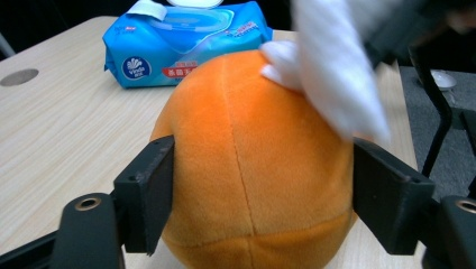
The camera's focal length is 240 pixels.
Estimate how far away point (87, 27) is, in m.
0.487
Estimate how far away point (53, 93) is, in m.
0.320
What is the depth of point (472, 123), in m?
1.089
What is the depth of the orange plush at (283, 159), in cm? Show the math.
Actual size ≈ 6.0 cm
Edge pixels: (176, 161), (352, 158)
Size in the image = sqrt((352 - 176)^2 + (161 - 158)^2) = 176 px
Distance from the camera = focal length * actual size / size in the image = 240 * 6.0 / 176 = 8.2 cm
